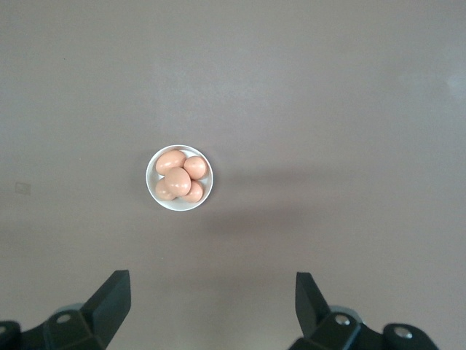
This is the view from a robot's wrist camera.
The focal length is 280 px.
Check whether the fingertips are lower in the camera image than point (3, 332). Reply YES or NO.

NO.

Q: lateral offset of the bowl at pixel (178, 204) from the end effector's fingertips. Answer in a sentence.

The lateral move that lines the hand up with the bowl at pixel (178, 204) is 8.8 centimeters left.

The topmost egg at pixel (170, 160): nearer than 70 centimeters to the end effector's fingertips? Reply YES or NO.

YES

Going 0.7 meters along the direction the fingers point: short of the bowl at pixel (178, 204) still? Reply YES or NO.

NO

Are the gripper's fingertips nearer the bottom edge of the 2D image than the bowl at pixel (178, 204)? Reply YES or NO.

YES.

